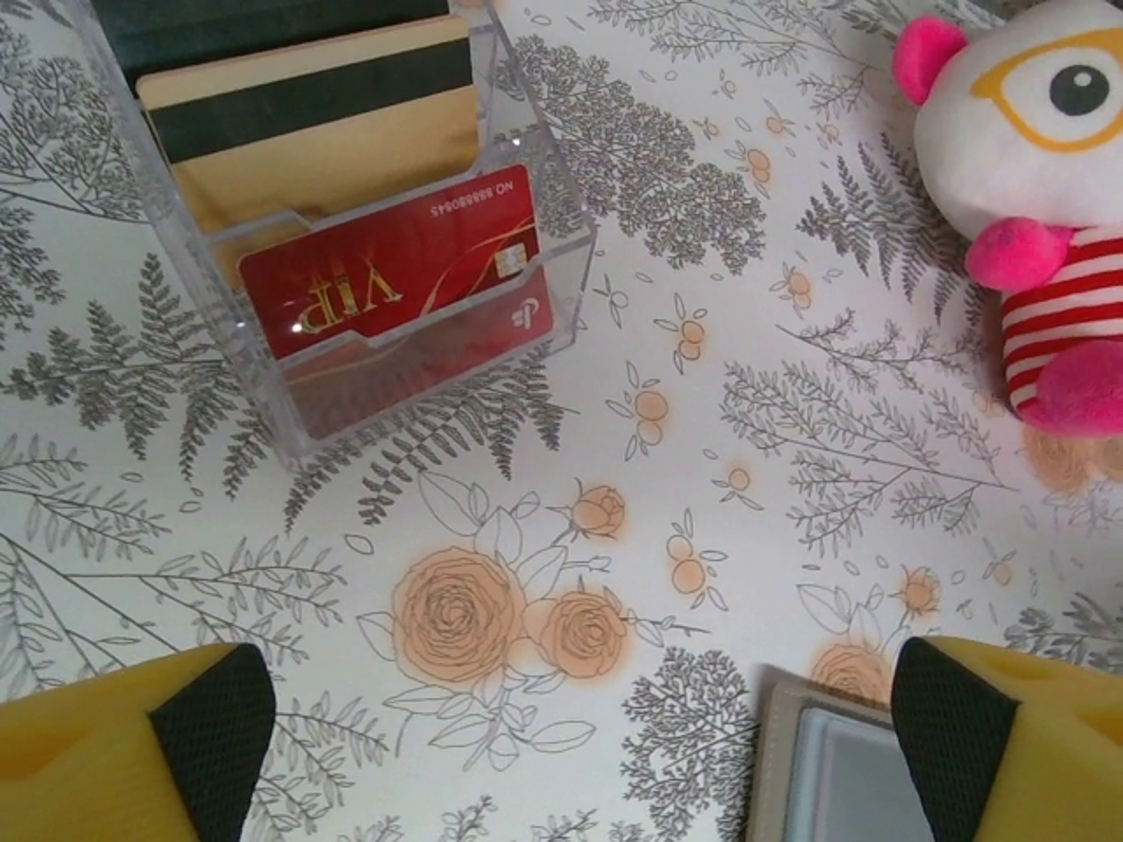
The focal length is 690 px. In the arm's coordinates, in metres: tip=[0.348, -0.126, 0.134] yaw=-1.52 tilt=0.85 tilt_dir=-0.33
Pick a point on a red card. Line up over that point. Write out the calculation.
Red card: at (395, 290)
Going straight down, the gripper lands at: (425, 661)
Error right in the picture ≈ -0.019 m
Error up in the picture ≈ 0.098 m
Picture right, in the arm's axes = (cos(yaw), sin(yaw)) = (cos(-1.52), sin(-1.52)) = (0.051, -0.999)
Picture up, in the arm's axes = (-sin(yaw), cos(yaw)) = (0.999, 0.051)
Move = error right × picture right + error up × picture up = -0.019 × (0.051, -0.999) + 0.098 × (0.999, 0.051) = (0.097, 0.024) m
Goal = tip + move = (0.348, -0.126) + (0.097, 0.024) = (0.445, -0.102) m
Length of the move = √(0.097² + 0.024²) = 0.100 m
Lined up already (within 0.02 m)? 0.100 ≥ 0.02, so no
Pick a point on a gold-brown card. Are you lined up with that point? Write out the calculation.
Gold-brown card: at (325, 158)
Going straight down, the gripper lands at: (425, 661)
Error right in the picture ≈ -0.042 m
Error up in the picture ≈ 0.128 m
Picture right, in the arm's axes = (cos(yaw), sin(yaw)) = (cos(-1.52), sin(-1.52)) = (0.051, -0.999)
Picture up, in the arm's axes = (-sin(yaw), cos(yaw)) = (0.999, 0.051)
Move = error right × picture right + error up × picture up = -0.042 × (0.051, -0.999) + 0.128 × (0.999, 0.051) = (0.126, 0.048) m
Goal = tip + move = (0.348, -0.126) + (0.126, 0.048) = (0.474, -0.078) m
Length of the move = √(0.126² + 0.048²) = 0.135 m
Lined up (within 0.02 m)? 0.135 ≥ 0.02, so no
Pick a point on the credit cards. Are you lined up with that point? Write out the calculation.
Credit cards: at (351, 211)
Going straight down, the gripper lands at: (425, 661)
Error right in the picture ≈ -0.033 m
Error up in the picture ≈ 0.111 m
Picture right, in the arm's axes = (cos(yaw), sin(yaw)) = (cos(-1.52), sin(-1.52)) = (0.051, -0.999)
Picture up, in the arm's axes = (-sin(yaw), cos(yaw)) = (0.999, 0.051)
Move = error right × picture right + error up × picture up = -0.033 × (0.051, -0.999) + 0.111 × (0.999, 0.051) = (0.109, 0.039) m
Goal = tip + move = (0.348, -0.126) + (0.109, 0.039) = (0.457, -0.087) m
Length of the move = √(0.109² + 0.039²) = 0.116 m
Lined up (within 0.02 m)? 0.116 ≥ 0.02, so no
